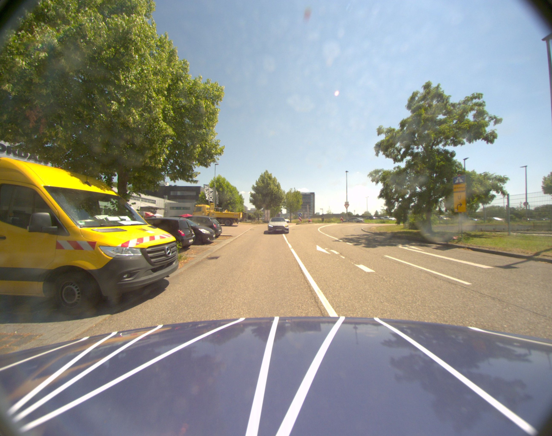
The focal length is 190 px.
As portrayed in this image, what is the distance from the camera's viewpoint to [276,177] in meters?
38.5

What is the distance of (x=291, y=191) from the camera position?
180 feet

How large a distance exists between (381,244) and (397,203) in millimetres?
4137

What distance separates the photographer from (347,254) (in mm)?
8659

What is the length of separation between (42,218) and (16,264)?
80cm

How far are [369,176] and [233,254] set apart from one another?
11.9m

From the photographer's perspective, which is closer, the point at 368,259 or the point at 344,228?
the point at 368,259

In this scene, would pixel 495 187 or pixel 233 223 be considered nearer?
pixel 495 187

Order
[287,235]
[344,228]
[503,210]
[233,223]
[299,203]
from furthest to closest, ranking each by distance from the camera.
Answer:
[299,203]
[233,223]
[344,228]
[287,235]
[503,210]

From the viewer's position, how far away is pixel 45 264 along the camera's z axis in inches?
118

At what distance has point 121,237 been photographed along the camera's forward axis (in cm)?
362

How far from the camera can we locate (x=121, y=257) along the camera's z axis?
3.23m

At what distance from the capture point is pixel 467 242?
32.4 ft

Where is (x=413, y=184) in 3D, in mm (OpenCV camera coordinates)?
(8403, -2209, 11912)

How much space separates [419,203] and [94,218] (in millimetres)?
14420

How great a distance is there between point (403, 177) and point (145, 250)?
1458cm

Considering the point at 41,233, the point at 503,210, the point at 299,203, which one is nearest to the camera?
the point at 41,233

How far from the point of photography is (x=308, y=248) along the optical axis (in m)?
10.3

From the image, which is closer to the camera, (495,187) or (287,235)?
(495,187)

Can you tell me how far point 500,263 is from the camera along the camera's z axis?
6.38 m

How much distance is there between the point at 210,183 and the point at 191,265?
4147 centimetres

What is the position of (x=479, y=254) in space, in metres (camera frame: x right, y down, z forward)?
(7.78, 1.32, 7.45)

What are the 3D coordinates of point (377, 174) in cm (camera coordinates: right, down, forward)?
(771, -346, 1484)
